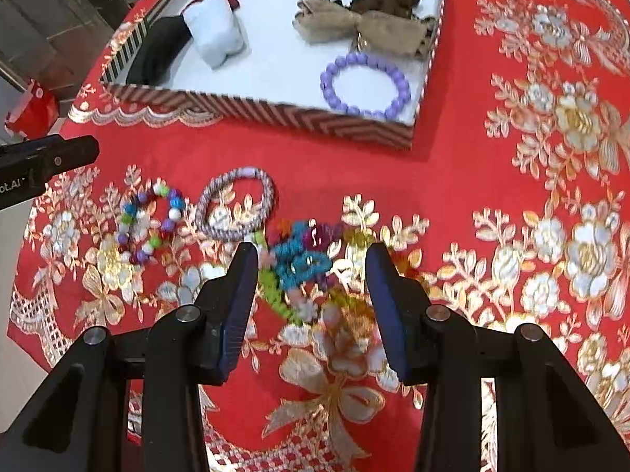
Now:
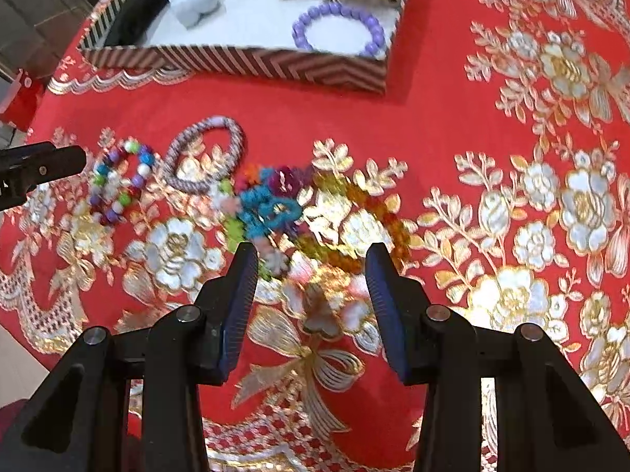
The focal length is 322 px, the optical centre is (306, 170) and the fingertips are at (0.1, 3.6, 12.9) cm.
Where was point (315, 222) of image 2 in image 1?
[344, 274]
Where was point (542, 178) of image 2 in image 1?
[551, 232]
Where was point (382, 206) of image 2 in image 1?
[405, 261]
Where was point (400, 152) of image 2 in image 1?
[424, 209]
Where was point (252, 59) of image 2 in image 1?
[283, 113]
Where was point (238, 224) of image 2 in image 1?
[272, 275]
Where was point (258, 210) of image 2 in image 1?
[292, 263]
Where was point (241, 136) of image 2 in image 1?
[272, 188]
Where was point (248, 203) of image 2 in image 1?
[282, 256]
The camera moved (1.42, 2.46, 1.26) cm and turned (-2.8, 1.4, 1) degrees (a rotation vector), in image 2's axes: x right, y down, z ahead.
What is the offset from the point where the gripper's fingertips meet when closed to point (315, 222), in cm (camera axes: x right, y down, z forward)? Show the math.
Match in image 1: (344, 274)
Lens distortion: too large to triangulate
Depth ≈ 18.1 cm
Right of the camera = (x - centre x) * depth / focal length = (315 - 306) * 18.1 / 322 = 0.5 cm
Down from the camera = (y - centre y) * depth / focal length = (222 - 170) * 18.1 / 322 = 2.9 cm
From the fingertips = (right, down, depth) - fingertips = (0.5, 2.9, 18.1) - (0.1, 3.6, 12.9) = (0.4, -0.7, 5.2) cm
Is that point where the fingertips would close? no
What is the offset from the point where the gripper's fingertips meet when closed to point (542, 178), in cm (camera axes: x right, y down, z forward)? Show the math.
Match in image 1: (551, 232)
Lens distortion: too large to triangulate
Depth ≈ 15.5 cm
Right of the camera ≈ 14.2 cm
Down from the camera ≈ 0.5 cm
From the fingertips = (right, down, depth) - fingertips = (14.2, 0.5, 15.5) - (0.1, 3.6, 12.9) = (14.1, -3.1, 2.6) cm
Is that point where the fingertips would close? no
